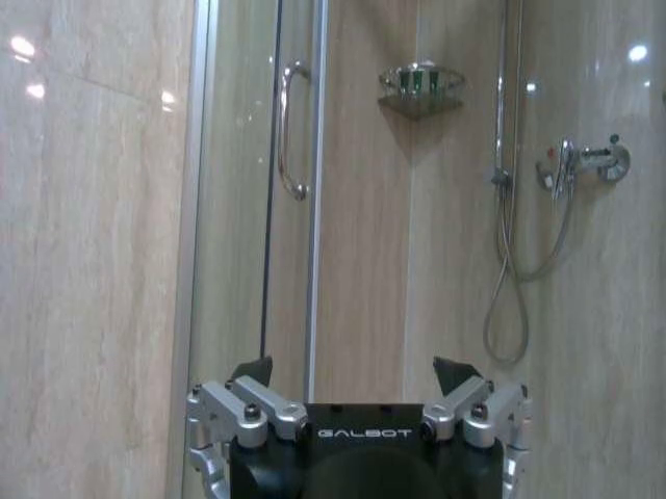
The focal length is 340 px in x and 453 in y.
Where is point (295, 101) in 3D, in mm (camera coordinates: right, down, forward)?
(-62, -174, 520)

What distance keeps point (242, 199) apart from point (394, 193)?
616mm

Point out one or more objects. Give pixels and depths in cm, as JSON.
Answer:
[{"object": "glossy wall tiles", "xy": [93, 207], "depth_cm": 70.9}]

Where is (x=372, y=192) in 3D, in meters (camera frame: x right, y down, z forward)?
(0.130, -0.164, 1.226)

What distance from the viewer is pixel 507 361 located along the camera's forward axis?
1.027 meters

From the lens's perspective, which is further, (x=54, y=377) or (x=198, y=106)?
(x=198, y=106)

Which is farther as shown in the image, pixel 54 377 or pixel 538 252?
pixel 538 252

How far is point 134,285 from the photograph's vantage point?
2.474 ft

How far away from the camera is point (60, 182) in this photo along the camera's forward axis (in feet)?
2.220

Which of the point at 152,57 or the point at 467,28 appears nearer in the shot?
the point at 152,57

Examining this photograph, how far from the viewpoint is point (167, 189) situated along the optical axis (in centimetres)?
79.6

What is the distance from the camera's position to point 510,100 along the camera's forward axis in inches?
41.90

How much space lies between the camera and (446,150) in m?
1.247

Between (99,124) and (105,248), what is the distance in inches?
7.78

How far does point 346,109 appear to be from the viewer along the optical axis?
1.158m

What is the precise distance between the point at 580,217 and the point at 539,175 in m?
0.143

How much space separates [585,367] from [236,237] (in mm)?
946

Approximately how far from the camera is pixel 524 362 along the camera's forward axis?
0.990m
